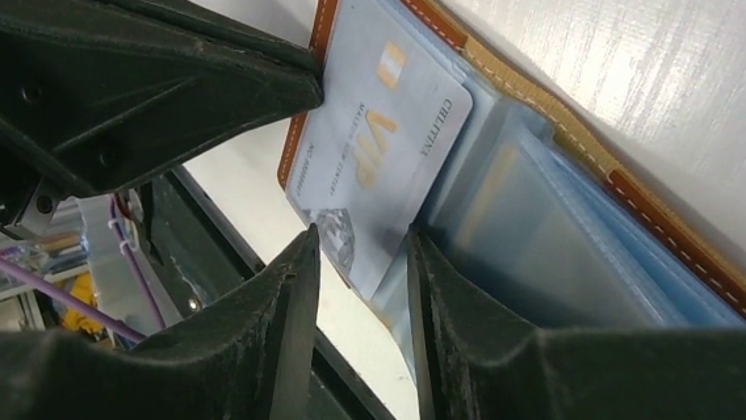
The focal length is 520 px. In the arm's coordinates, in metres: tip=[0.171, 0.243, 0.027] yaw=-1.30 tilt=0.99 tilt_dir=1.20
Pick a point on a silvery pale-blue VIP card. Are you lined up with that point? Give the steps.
Silvery pale-blue VIP card: at (376, 145)
Where the gripper would land if lowered straight down: (384, 235)
Gap right in the image ≈ -0.004 m
Gap up in the image ≈ 0.027 m
Image right, in the arm's axes = (cos(yaw), sin(yaw)) = (cos(-1.30), sin(-1.30)) = (0.267, -0.964)
Image up, in the arm's axes = (-sin(yaw), cos(yaw)) = (0.964, 0.267)
Move = gap right × image right + gap up × image up = -0.004 × (0.267, -0.964) + 0.027 × (0.964, 0.267) = (0.025, 0.011) m
New position = tip + move = (0.171, 0.243) + (0.025, 0.011) = (0.196, 0.254) m
Length of the move = √(0.025² + 0.011²) = 0.027 m
Lined up (within 0.02 m)? 0.027 ≥ 0.02, so no
